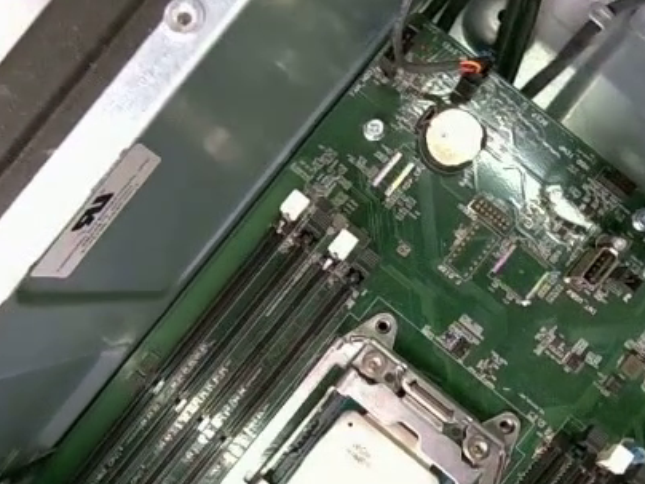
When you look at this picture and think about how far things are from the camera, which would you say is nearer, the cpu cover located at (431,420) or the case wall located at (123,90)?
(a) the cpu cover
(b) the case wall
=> (b)
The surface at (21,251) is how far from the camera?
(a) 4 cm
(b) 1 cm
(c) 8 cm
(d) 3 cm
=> (c)
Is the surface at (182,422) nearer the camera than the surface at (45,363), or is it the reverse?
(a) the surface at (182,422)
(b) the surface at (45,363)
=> (b)
